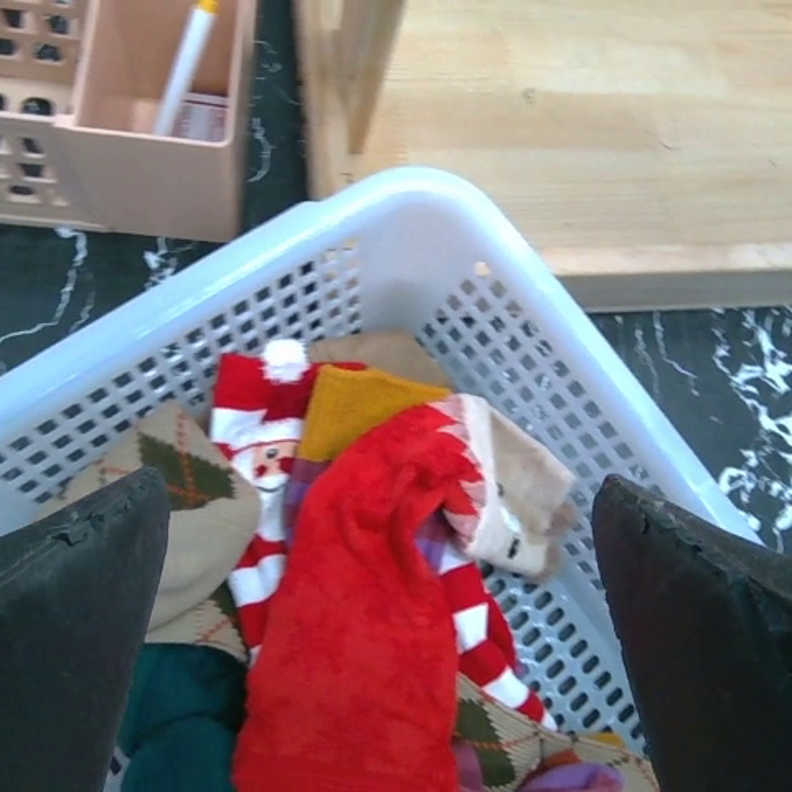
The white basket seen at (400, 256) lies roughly 0.179 m from the fingertips.
